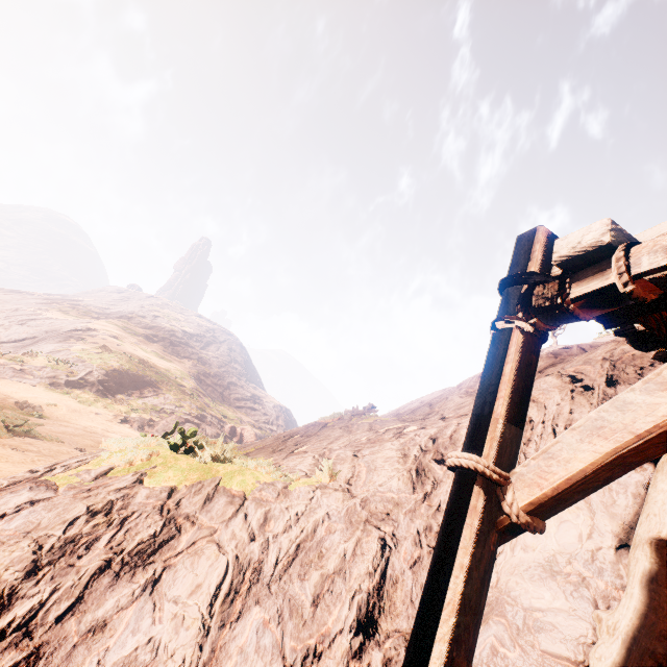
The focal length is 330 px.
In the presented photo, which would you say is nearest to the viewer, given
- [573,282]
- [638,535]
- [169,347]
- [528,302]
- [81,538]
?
[573,282]

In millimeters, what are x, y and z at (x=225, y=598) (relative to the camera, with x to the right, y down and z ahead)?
(-1045, 2569, 3230)

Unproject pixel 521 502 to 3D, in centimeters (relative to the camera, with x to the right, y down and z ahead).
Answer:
(95, 86, 169)

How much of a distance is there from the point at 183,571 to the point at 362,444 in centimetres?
393

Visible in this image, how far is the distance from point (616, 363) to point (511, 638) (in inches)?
176

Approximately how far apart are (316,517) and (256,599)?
1.15 meters

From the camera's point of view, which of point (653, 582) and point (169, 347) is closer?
point (653, 582)

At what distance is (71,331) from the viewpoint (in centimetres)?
4122

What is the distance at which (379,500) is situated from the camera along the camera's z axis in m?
4.70

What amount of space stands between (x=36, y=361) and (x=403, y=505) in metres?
34.6

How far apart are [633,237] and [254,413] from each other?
6194 centimetres

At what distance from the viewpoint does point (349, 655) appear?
3203mm

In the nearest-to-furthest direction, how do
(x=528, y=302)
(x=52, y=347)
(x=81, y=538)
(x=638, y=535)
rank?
(x=528, y=302)
(x=638, y=535)
(x=81, y=538)
(x=52, y=347)

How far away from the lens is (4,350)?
1474 inches

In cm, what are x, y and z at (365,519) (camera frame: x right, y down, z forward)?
(42, 245, 439)

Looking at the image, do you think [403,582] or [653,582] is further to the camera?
[403,582]

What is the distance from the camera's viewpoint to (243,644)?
9.84ft

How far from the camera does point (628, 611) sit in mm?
2193

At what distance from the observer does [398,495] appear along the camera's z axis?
4816 millimetres

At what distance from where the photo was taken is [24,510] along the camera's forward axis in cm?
344

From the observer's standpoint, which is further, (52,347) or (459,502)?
(52,347)

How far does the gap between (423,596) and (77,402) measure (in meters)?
31.2

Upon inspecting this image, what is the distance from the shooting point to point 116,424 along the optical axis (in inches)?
1024
